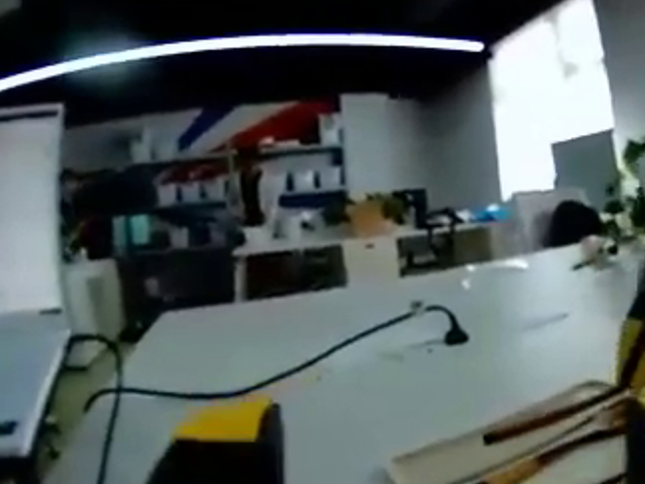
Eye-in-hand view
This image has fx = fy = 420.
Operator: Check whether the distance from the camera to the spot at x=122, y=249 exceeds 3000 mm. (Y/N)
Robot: Y
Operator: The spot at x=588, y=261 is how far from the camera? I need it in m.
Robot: About 0.965 m from the camera.
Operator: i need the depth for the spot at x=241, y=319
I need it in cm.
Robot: The spot at x=241, y=319 sits about 91.1 cm away.
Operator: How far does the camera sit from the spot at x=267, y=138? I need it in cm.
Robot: 519.7 cm or so.
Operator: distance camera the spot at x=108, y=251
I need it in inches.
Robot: Depth: 145.2 in.
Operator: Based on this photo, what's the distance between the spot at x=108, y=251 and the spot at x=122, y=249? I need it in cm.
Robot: 24.0 cm
